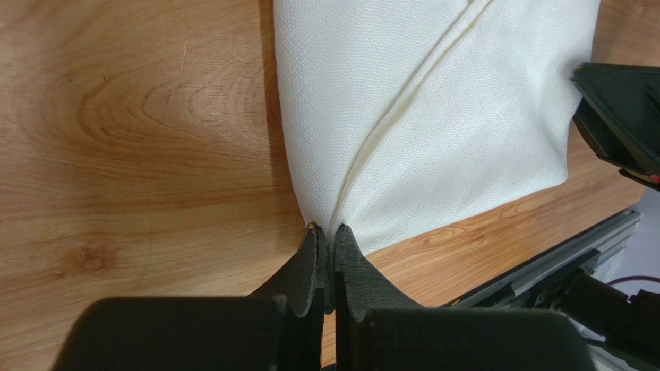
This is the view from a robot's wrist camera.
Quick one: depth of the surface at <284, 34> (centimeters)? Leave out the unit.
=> 12.1
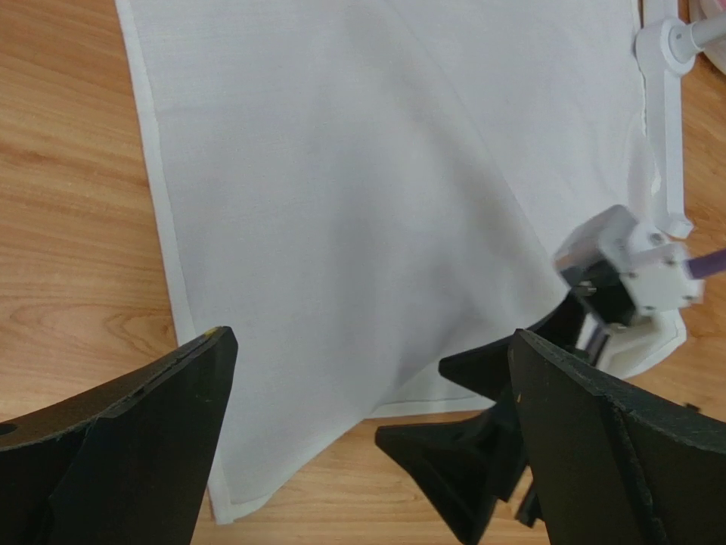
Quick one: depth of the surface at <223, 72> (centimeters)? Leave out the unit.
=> 31.2
